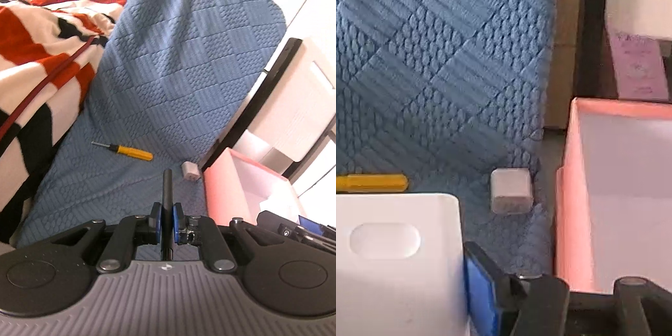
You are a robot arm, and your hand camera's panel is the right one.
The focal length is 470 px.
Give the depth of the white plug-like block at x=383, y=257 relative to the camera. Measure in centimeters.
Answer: 12.0 centimeters
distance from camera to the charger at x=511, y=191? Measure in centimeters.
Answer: 50.4 centimeters
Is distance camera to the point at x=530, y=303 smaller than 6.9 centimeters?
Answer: No
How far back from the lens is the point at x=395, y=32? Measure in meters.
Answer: 0.456 meters
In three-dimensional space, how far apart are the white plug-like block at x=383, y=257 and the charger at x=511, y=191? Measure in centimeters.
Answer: 38.6 centimeters
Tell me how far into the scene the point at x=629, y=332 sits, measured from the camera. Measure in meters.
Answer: 0.076 meters
